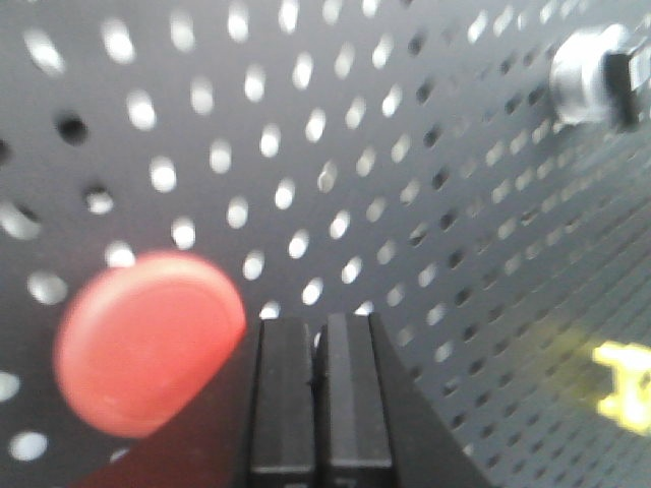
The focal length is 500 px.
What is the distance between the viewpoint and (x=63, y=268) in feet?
0.374

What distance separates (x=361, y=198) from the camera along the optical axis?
0.504ft

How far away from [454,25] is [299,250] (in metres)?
0.088

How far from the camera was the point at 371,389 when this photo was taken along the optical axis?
8.3 cm

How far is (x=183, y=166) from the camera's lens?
0.403 feet

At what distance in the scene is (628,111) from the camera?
0.197 meters

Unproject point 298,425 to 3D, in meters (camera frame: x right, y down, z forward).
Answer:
(-0.002, 0.031, 0.077)

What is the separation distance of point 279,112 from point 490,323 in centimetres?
12.3

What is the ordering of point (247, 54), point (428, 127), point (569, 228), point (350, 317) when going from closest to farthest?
1. point (350, 317)
2. point (247, 54)
3. point (428, 127)
4. point (569, 228)

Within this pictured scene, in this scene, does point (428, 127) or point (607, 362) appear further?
point (607, 362)

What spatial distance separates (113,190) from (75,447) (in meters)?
0.063

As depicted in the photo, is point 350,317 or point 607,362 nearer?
point 350,317

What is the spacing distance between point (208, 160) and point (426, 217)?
80 mm

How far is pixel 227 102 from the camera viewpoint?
125 mm

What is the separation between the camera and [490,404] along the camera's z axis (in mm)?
205

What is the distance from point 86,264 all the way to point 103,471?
0.061m

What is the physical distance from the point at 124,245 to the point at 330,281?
60mm

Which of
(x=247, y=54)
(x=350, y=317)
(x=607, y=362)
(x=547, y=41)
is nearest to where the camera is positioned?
(x=350, y=317)

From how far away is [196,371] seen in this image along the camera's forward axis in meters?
0.117

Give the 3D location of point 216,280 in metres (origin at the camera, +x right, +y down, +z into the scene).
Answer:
(-0.024, 0.014, 0.124)

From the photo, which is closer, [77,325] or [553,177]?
[77,325]

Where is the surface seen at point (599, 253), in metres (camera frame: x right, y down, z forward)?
(0.133, 0.014, 0.236)

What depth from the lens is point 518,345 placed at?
0.210 metres
